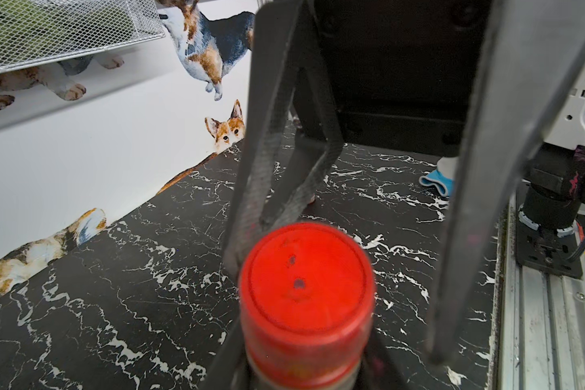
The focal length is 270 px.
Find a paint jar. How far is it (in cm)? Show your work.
Position in the image: (306, 287)
Edge pixels: (240, 316), (371, 316)
Apparent size = 371 - 240 = 131 px
Actual size ≈ 2.8 cm
Distance from the camera = focal length · actual size / apparent size = 270 · 2.8 / 131 = 5.8 cm
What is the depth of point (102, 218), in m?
0.61
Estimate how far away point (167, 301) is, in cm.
41.5
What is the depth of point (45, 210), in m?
0.54
